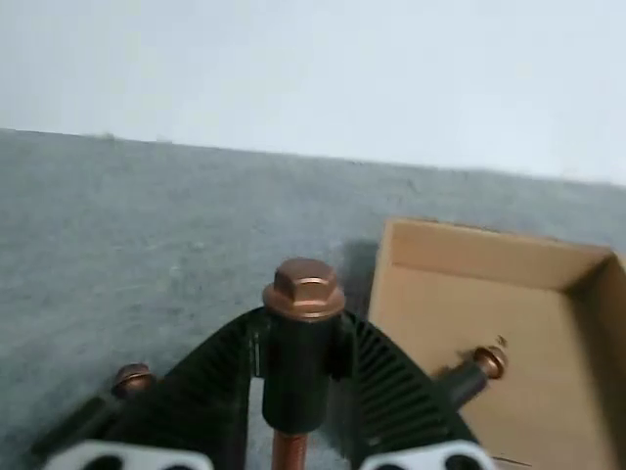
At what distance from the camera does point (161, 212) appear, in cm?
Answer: The camera is 36.9 cm from point (161, 212).
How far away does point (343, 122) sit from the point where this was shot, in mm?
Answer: Roughly 430 mm from the viewpoint.
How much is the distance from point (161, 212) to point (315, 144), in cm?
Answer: My estimate is 16.5 cm.
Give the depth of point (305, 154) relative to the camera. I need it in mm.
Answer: That's 451 mm.
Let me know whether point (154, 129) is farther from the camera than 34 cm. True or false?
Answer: True
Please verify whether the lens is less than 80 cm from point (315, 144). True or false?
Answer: True
